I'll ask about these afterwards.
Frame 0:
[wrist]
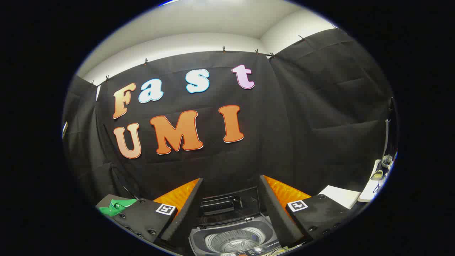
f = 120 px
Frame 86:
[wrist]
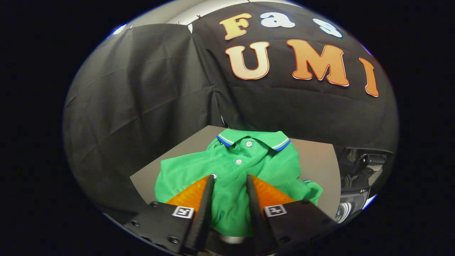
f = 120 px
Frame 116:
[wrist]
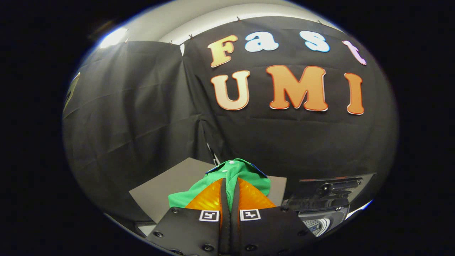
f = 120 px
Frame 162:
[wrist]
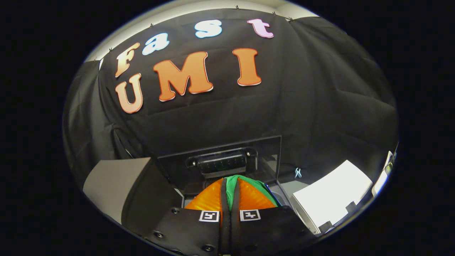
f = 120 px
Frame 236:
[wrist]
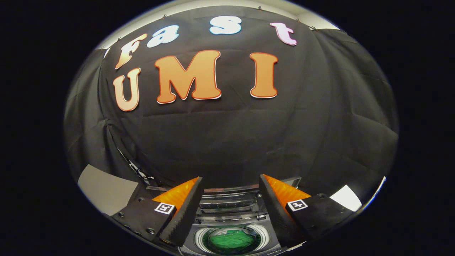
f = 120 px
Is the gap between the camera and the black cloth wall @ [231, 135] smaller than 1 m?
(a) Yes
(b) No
a
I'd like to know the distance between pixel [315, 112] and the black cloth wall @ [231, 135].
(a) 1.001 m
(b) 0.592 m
b
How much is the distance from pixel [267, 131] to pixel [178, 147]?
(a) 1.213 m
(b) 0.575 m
b
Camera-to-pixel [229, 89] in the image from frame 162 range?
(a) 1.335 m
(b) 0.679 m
b
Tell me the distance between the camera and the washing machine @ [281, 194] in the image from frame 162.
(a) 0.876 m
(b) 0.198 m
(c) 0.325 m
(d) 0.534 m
c
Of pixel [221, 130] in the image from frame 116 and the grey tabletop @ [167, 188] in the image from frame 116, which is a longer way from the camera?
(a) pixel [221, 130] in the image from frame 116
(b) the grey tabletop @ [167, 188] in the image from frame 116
a
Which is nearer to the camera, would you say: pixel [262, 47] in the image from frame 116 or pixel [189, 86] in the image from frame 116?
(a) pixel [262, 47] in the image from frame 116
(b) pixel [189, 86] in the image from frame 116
a
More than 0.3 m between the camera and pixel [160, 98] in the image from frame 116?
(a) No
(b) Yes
b
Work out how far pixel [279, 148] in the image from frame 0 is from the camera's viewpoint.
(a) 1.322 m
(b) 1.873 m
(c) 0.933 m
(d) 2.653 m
c
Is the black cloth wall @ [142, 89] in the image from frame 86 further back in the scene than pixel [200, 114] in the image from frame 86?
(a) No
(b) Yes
a
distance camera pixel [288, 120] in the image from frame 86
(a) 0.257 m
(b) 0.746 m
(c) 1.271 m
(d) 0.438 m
b
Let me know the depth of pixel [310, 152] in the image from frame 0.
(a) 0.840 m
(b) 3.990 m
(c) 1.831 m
a
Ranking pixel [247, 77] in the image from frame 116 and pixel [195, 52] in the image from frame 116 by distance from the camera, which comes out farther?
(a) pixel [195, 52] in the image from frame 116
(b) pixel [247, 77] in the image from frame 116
a
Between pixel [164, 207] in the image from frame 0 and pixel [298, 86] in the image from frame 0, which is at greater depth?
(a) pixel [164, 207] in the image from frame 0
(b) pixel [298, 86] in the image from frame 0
b
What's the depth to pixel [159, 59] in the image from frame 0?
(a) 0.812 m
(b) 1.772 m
a
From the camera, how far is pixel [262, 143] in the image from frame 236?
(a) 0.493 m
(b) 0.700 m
b
